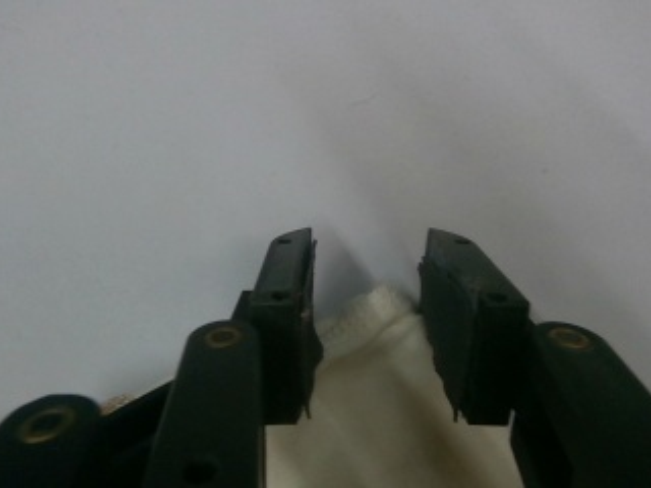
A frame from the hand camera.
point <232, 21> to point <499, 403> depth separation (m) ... 0.074
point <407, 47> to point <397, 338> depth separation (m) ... 0.051
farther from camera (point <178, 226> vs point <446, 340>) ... point <178, 226>
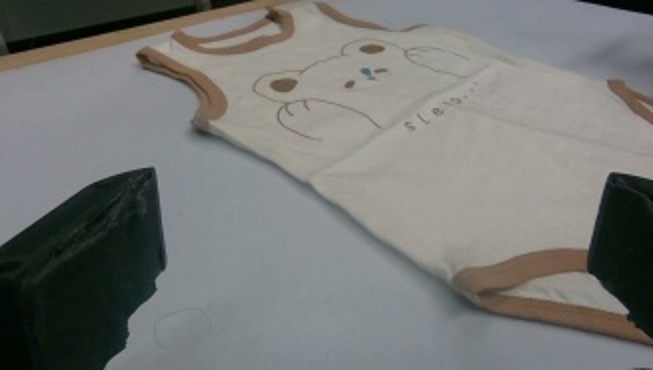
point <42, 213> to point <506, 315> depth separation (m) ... 0.045
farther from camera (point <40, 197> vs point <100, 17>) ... point <100, 17>
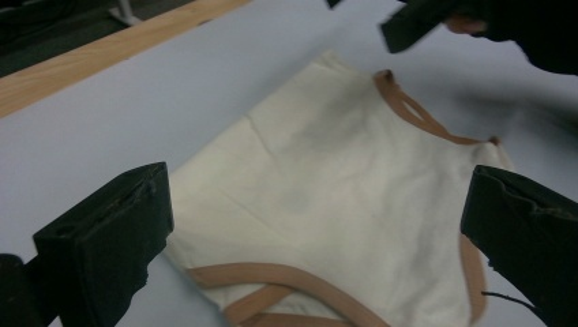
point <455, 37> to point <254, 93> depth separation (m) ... 0.123
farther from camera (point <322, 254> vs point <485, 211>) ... point <322, 254>
